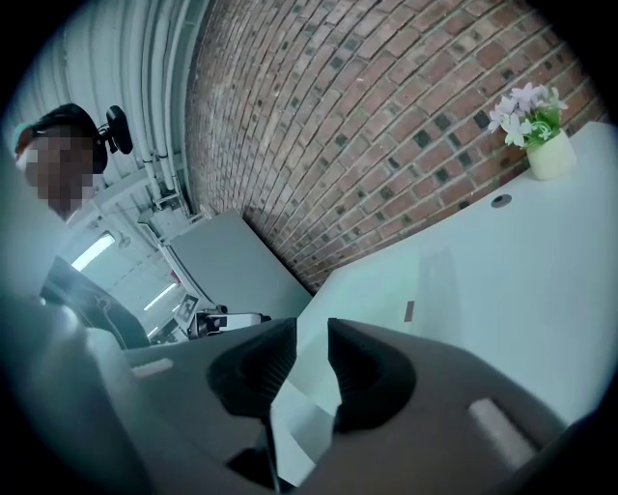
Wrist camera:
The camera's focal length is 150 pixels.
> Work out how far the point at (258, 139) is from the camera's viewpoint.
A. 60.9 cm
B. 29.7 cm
A. 60.9 cm
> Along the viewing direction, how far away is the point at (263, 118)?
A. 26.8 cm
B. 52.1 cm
B. 52.1 cm
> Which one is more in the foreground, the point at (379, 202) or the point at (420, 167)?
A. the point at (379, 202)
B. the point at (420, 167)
B. the point at (420, 167)
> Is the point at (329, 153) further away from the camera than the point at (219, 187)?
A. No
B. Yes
A. No
